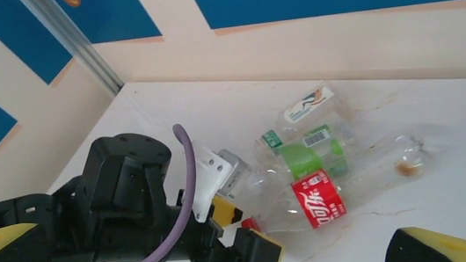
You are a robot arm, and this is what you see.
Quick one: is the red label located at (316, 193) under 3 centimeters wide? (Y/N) N.
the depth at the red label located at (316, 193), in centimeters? Roughly 40.9 centimeters from the viewpoint.
